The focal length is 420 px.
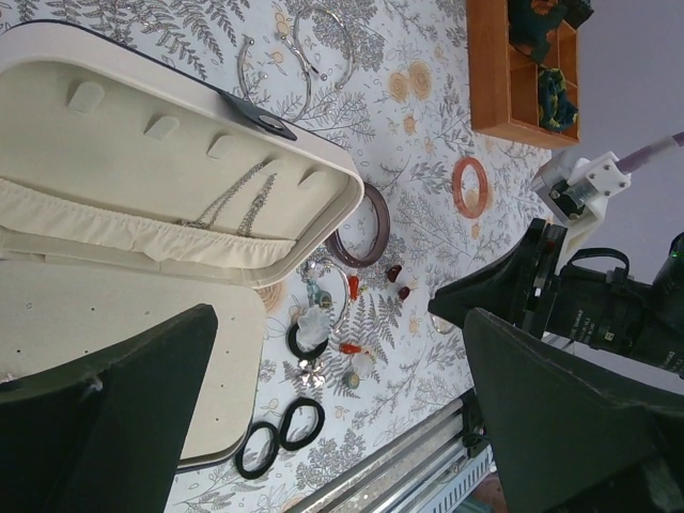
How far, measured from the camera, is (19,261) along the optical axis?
18.0 cm

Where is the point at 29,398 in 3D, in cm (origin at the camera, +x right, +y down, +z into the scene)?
(-5.0, 2.2, 6.5)

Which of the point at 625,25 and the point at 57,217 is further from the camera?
the point at 625,25

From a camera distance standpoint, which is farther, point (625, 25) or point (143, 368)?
point (625, 25)

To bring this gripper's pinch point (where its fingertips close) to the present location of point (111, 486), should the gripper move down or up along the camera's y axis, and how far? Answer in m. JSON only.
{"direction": "down", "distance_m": 0.028}

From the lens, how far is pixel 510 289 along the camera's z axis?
0.327 meters

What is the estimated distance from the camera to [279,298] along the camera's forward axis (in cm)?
32.0

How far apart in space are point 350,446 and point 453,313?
0.504ft

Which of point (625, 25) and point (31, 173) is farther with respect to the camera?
point (625, 25)

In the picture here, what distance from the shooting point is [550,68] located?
1.844 ft

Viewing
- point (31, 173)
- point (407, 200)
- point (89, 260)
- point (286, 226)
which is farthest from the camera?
point (407, 200)

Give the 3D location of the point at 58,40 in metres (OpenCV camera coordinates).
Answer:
(-0.087, -0.068, 0.125)

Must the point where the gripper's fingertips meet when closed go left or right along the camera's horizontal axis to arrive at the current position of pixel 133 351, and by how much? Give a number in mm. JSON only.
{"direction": "left", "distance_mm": 46}

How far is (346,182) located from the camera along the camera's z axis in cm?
22.0

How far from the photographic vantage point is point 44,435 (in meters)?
0.066

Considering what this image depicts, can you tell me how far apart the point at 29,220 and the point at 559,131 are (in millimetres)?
613

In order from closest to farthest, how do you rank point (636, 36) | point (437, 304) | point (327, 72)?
point (327, 72) → point (437, 304) → point (636, 36)

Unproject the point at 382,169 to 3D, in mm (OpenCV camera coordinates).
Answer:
(36, -89, 401)

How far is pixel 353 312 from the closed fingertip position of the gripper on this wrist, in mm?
230

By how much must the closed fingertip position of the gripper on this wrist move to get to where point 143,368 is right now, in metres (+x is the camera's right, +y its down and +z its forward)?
(-0.044, 0.007, -0.051)

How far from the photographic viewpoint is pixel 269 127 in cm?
14.5

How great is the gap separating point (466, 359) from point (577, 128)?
1.384 feet

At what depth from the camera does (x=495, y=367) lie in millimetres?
119

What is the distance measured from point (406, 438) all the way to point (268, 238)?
0.974ft

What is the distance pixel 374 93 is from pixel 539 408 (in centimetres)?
35.6

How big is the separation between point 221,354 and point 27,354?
9.6 centimetres

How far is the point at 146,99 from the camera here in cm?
15.0
